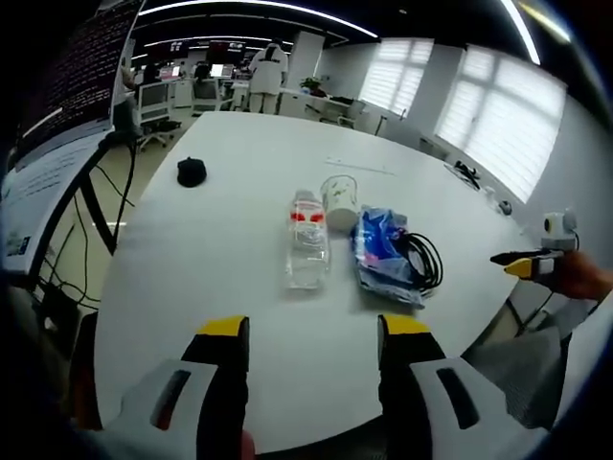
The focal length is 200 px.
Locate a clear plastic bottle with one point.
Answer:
(306, 251)

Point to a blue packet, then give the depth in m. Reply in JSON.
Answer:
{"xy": [383, 256], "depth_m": 0.288}

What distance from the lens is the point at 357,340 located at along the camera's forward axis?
0.211m

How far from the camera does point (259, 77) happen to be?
6.725 ft

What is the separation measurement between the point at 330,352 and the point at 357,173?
1.630 feet

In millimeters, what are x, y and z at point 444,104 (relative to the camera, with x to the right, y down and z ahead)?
(2017, -1891, 2193)

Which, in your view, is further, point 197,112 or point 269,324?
point 197,112

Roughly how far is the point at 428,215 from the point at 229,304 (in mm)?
540

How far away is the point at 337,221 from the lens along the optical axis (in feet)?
1.100

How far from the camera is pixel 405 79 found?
111.13 inches

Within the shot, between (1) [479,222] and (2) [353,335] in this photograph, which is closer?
(2) [353,335]

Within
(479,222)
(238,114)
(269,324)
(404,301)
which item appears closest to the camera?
(269,324)

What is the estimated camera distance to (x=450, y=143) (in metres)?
2.267

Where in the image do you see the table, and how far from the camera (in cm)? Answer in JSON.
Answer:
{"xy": [221, 249], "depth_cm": 25.9}

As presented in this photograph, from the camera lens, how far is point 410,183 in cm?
66.5

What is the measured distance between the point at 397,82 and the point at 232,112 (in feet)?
12.524

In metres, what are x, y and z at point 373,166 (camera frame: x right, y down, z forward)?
(0.211, -0.219, 0.674)

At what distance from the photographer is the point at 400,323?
86 mm

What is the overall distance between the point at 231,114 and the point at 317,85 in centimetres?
316.3

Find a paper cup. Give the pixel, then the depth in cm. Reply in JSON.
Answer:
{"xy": [339, 201], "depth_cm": 32.5}

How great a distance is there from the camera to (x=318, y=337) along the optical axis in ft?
0.671
